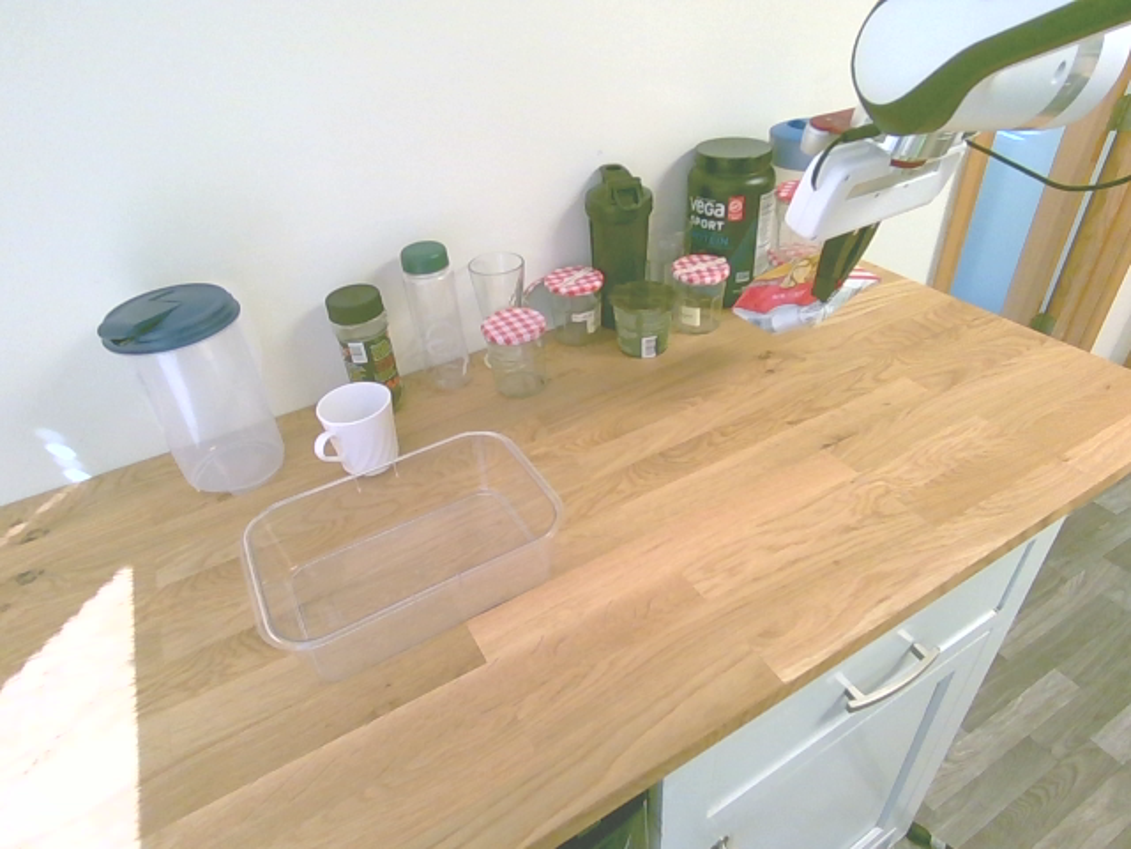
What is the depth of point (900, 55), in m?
0.444
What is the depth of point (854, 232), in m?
0.668
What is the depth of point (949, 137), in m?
0.582
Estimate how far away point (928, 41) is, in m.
0.428
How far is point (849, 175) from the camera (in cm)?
58.3
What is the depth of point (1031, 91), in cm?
45.6
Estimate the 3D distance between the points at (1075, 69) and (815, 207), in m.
0.193
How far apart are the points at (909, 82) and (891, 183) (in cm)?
20.2
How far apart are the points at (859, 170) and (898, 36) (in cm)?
15.2
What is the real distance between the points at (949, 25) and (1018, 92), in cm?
7.9
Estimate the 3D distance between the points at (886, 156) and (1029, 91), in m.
0.145
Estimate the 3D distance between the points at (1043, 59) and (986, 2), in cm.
8.0
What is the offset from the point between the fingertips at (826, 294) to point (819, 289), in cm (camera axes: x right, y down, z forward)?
-0.9, -0.5, -0.5
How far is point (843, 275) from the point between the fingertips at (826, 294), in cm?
3.4
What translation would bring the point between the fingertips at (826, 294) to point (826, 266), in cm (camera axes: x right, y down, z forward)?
-1.1, -2.4, -2.9
